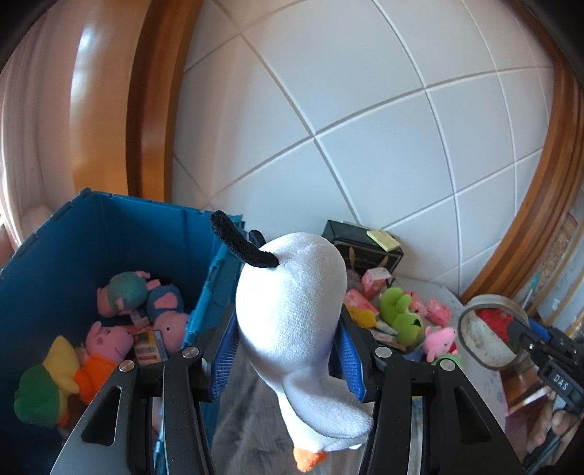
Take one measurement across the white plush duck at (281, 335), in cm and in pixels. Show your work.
Actual span ≈ 4.3 cm
Edges: (243, 346), (338, 321)
Span in pixels = √((338 - 243)² + (346 - 321)²) = 98 px
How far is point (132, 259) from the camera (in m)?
0.467
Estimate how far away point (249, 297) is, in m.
0.092
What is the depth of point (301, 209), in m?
0.779
